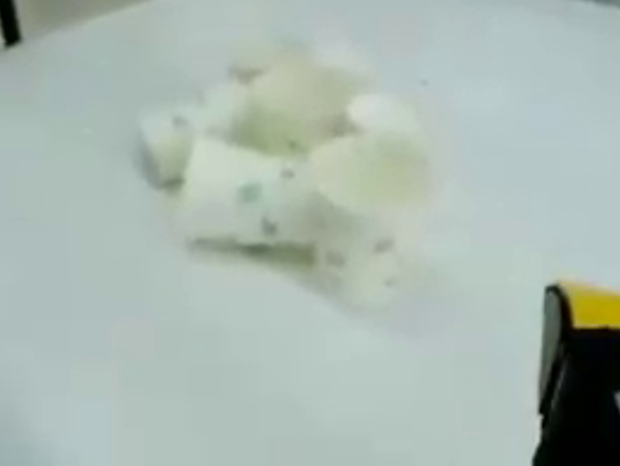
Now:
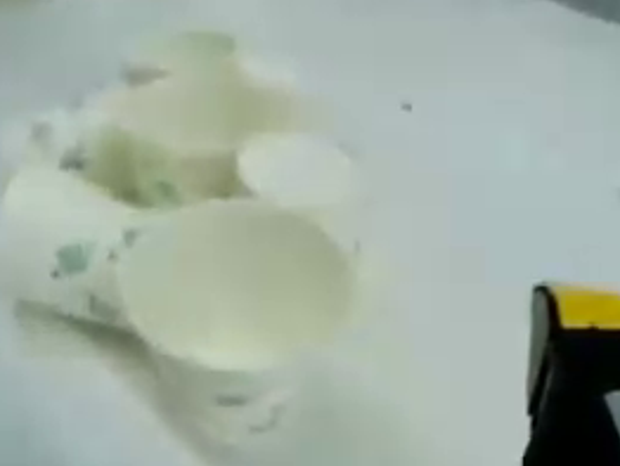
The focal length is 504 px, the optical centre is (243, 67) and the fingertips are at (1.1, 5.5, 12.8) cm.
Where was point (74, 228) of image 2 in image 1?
[247, 173]
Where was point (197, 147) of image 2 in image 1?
[315, 111]
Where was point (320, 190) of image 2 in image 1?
[404, 125]
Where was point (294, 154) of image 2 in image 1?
[385, 105]
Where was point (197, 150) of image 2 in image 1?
[315, 114]
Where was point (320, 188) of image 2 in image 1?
[403, 123]
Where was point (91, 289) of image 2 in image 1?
[263, 214]
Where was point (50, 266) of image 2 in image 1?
[234, 199]
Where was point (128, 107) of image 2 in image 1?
[257, 93]
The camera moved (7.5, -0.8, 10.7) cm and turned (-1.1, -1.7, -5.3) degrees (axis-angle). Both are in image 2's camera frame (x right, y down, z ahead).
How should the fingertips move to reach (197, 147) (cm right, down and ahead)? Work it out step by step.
Same point in image 1: (315, 111)
Lens distortion: small
With the camera's turn undone = (315, 111) rotated by (1.1, 1.7, 5.3) degrees = (326, 109)
Parallax in x = 326 − 197 = 129 px
Pixels from centre = 326 − 243 = 83 px
Depth = (focal length × move right − pixels from centre × move ahead) ÷ parallax = (504 × 7.5 − 83 × 10.7) ÷ 129 = (3780 − 888.1) ÷ 129 = 2891.9 ÷ 129 = 22.4 cm
Right of the camera = (x − centre x) × depth ÷ focal length = (197 − 243) × 22.4 ÷ 504 = -2.0 cm
Down from the camera = (y − centre y) × depth ÷ focal length = (147 − 67) × 22.4 ÷ 504 = 3.6 cm
From the fingertips = (right, down, depth) − fingertips = (-2.0, 3.6, 22.4) − (1.1, 5.5, 12.8) = (-3.1, -1.9, 9.6) cm
Between the fingers? no
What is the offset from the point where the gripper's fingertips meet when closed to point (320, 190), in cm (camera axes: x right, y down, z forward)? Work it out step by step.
Same point in image 1: (404, 125)
Lens distortion: too large to triangulate
Depth by eye ≈ 18.9 cm
Right of the camera ≈ 3.0 cm
Down from the camera ≈ 4.8 cm
From the fingertips = (right, down, depth) − fingertips = (3.0, 4.8, 18.9) − (1.1, 5.5, 12.8) = (1.9, -0.7, 6.1) cm
Between the fingers? no
